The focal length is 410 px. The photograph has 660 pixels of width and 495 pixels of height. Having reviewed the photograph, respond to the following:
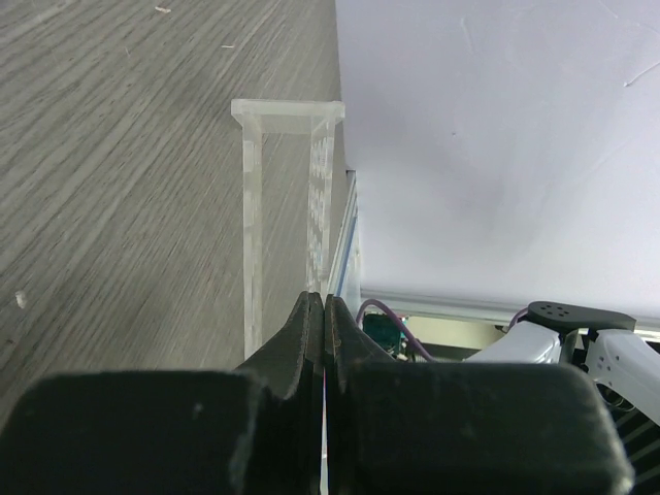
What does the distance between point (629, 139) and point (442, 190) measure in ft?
0.739

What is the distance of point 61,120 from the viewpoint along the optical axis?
9.3 cm

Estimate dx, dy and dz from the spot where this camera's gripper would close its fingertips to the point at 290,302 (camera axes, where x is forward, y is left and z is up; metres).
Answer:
(0.148, 0.027, -0.021)

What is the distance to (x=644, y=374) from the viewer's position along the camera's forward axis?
42.9cm

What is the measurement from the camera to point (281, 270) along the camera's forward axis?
0.273 metres

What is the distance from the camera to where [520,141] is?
1.649 feet

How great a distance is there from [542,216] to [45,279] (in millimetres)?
617

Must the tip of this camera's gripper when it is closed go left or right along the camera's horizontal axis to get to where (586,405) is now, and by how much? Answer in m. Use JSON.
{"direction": "right", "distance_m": 0.024}

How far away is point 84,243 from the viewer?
103 mm

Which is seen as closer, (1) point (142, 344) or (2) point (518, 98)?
(1) point (142, 344)

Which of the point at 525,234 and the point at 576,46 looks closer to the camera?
the point at 576,46

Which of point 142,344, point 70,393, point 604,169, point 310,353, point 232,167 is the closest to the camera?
point 70,393

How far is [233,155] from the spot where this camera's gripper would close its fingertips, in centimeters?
8.3

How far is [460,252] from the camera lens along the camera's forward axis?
66.5 cm

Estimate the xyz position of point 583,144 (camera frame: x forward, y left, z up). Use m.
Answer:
(0.492, -0.309, 0.129)

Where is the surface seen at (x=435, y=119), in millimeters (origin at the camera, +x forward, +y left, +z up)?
(497, -129, 161)

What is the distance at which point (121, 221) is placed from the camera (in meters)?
0.116

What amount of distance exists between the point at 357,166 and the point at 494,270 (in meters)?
0.304

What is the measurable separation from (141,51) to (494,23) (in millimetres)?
403

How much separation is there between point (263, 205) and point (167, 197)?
3.66 inches

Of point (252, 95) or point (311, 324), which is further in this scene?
point (252, 95)

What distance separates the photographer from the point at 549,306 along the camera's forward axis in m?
0.520

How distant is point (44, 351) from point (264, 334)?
15.1 cm

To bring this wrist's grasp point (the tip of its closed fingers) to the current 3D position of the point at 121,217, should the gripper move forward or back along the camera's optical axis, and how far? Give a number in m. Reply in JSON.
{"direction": "back", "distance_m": 0.034}

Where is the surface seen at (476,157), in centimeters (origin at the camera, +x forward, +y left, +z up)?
(52.8, -19.1, 12.1)

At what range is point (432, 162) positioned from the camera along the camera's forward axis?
1.786 feet

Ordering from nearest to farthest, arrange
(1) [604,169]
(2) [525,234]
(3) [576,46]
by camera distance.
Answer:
1. (3) [576,46]
2. (1) [604,169]
3. (2) [525,234]
